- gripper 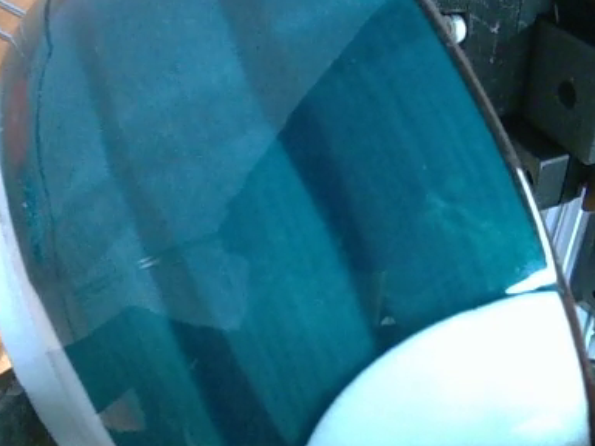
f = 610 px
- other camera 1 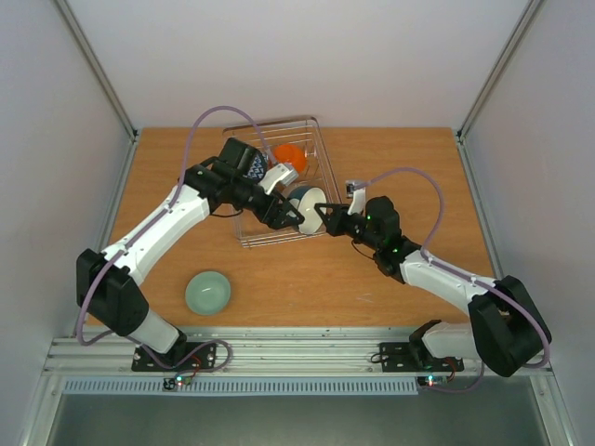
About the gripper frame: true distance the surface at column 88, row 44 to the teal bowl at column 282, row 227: 32 millimeters.
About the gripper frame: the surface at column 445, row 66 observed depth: 60 millimeters.
